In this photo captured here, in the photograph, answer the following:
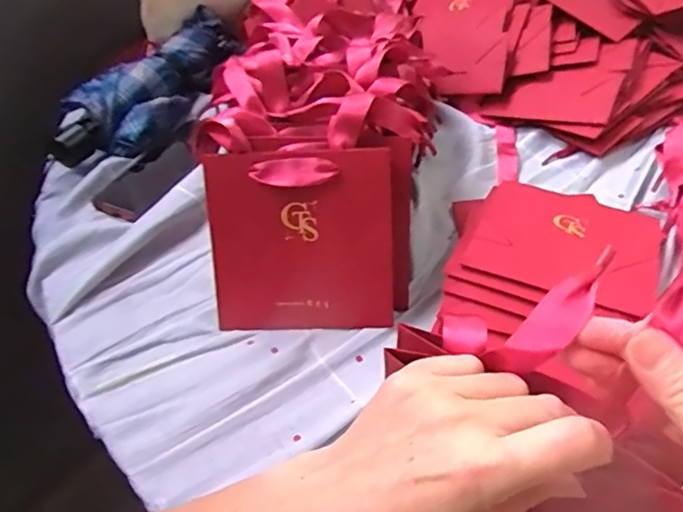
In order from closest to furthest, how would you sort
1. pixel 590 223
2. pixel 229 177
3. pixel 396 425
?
pixel 396 425 → pixel 229 177 → pixel 590 223

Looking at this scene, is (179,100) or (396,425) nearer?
(396,425)

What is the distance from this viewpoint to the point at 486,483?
19.8 centimetres

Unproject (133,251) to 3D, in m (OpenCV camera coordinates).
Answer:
(-0.187, -0.004, 0.509)

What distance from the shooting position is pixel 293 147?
43.0 centimetres

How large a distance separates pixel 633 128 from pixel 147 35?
0.606 meters

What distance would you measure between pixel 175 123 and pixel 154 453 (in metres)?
0.393

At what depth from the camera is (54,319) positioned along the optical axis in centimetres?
46.8

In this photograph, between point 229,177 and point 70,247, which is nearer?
point 229,177

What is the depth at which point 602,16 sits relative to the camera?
0.656 meters

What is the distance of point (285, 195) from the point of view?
1.383ft

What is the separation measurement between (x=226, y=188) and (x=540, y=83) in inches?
15.46

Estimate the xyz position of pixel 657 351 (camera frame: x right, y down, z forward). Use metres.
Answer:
(0.119, 0.036, 0.208)

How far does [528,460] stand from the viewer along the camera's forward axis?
198 millimetres

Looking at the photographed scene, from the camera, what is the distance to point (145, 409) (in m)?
0.407

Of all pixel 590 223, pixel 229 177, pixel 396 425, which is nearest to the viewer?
pixel 396 425

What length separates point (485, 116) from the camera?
63.9 centimetres

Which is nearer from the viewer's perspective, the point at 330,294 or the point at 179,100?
the point at 330,294

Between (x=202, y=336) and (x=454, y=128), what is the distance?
36.4 cm

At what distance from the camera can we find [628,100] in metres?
0.582

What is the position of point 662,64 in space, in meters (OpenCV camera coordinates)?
(0.370, -0.221, 0.637)

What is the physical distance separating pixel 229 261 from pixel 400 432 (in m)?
0.257

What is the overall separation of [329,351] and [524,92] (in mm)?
390
